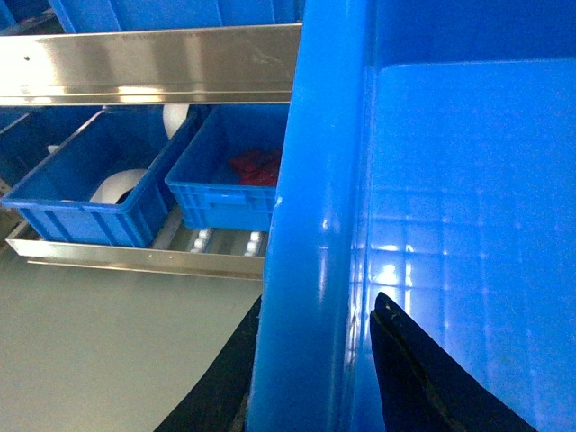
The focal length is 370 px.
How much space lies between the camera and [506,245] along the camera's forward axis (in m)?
0.222

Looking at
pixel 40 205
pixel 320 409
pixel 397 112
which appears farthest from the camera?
pixel 40 205

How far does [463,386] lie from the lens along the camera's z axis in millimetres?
65

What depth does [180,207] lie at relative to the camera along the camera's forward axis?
93.5 cm

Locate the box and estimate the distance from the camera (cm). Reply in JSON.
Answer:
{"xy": [468, 226], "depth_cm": 22.9}

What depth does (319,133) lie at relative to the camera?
0.253ft

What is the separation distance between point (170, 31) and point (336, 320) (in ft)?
1.577

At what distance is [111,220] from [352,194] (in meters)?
0.932

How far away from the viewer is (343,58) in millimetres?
83

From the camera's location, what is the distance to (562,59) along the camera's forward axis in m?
0.238

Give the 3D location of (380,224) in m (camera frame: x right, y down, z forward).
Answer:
(0.050, 0.001, 0.222)

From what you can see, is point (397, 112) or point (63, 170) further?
point (63, 170)

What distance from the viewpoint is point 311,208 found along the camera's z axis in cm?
7.2

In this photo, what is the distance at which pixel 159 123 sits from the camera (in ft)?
3.803

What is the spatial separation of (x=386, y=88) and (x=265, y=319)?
218 mm

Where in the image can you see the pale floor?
(100, 352)

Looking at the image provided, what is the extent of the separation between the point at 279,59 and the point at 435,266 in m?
0.329

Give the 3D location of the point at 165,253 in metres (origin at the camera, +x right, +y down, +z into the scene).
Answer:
(-0.332, 0.078, 0.919)
